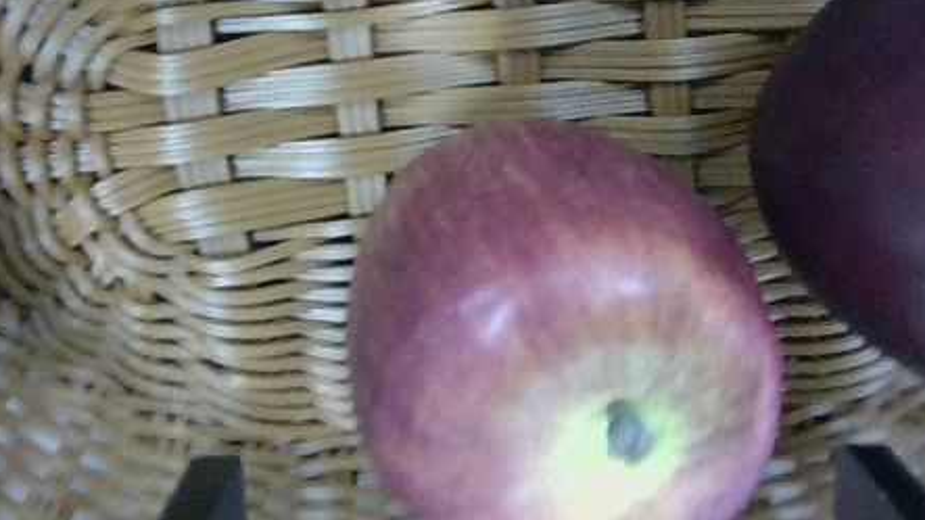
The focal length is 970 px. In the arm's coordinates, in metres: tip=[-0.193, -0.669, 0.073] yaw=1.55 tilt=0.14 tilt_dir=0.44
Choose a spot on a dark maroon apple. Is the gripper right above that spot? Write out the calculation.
Dark maroon apple: at (566, 356)
Spot straight below the gripper: (533, 470)
Gap right in the picture ≈ 0.005 m
Gap up in the picture ≈ 0.023 m
Picture right, in the arm's axes = (cos(yaw), sin(yaw)) = (cos(1.55), sin(1.55)) = (0.021, 1.000)
Picture up, in the arm's axes = (-sin(yaw), cos(yaw)) = (-1.000, 0.021)
Move = gap right · picture right + gap up · picture up = 0.005 · (0.021, 1.000) + 0.023 · (-1.000, 0.021) = (-0.023, 0.005) m
Target = tip + move = (-0.193, -0.669) + (-0.023, 0.005) = (-0.216, -0.664) m
Distance to move = √((-0.023)² + 0.005²) = 0.024 m
Lined up (within 0.02 m)? 0.024 ≥ 0.02, so no
